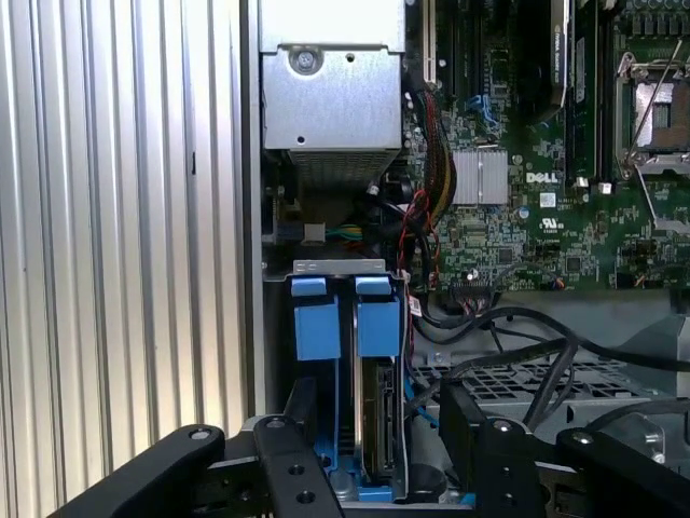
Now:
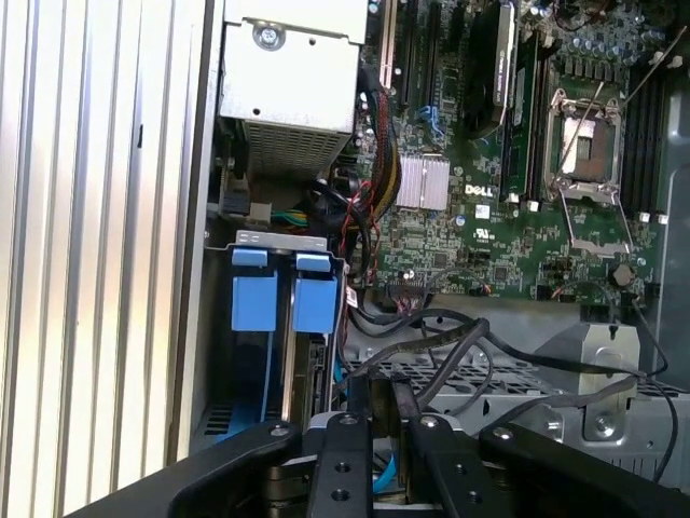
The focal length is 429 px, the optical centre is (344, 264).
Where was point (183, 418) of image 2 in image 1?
hidden
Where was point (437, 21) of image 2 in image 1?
[480, 1]
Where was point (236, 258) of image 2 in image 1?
[295, 289]
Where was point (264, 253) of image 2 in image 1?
[322, 280]
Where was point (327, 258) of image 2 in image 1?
[386, 279]
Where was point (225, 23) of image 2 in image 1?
[261, 53]
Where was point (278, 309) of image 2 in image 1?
[342, 333]
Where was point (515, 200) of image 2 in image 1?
[584, 184]
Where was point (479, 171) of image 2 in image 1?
[540, 156]
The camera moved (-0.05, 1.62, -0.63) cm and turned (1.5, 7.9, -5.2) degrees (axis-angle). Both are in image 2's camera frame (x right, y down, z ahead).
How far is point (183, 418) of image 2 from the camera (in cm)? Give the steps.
In image 1: hidden, so can't triangulate
Depth by eye ≈ 19.0 cm
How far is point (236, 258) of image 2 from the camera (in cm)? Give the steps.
In image 1: (295, 289)
Lens distortion: small
Without the rotation = (295, 289) rotated by (-1.5, -7.9, 5.2) degrees = (231, 294)
Shift in y = 294 - 258 = 36 px
Pixels from centre = 294 - 264 = 30 px
Depth = (focal length · move down - pixels from centre · move ahead) / shift = (429 · 1.62 - 30 · (-0.63)) / 36 = (694.98 - (-18.9)) / 36 = 713.88 / 36 = 19.8 cm
